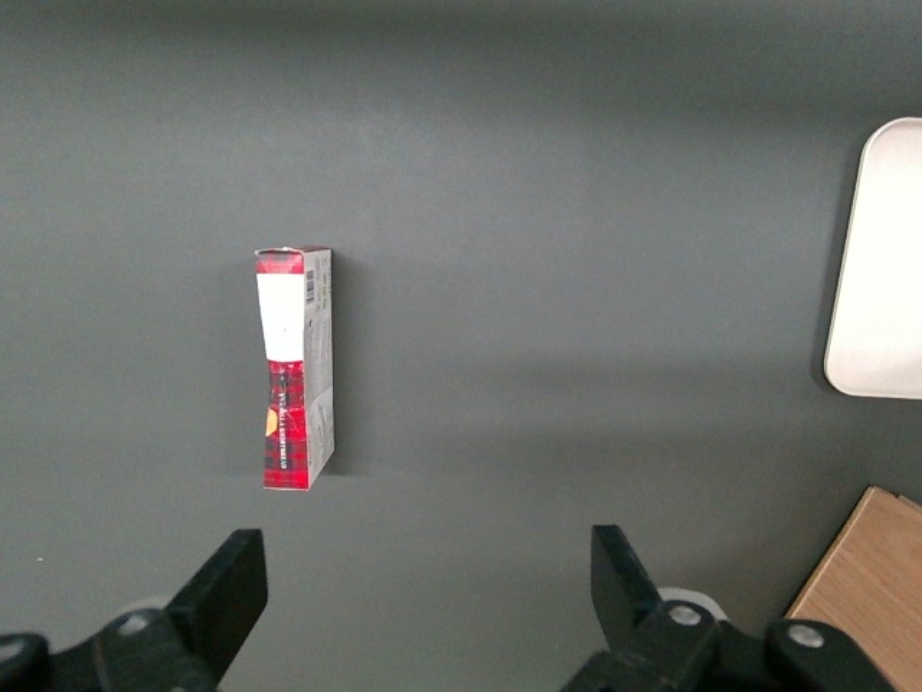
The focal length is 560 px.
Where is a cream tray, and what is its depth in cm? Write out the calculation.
Pixel: (880, 274)
Endpoints: (872, 134), (872, 397)
Apparent size = 397 - 134 = 263 px
Physical size ≈ 24.9 cm
Distance = focal length * physical size / apparent size = 560 * 24.9 / 263 = 53.0 cm
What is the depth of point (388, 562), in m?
0.587
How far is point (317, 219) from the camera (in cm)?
51.6
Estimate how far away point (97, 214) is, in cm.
51.3
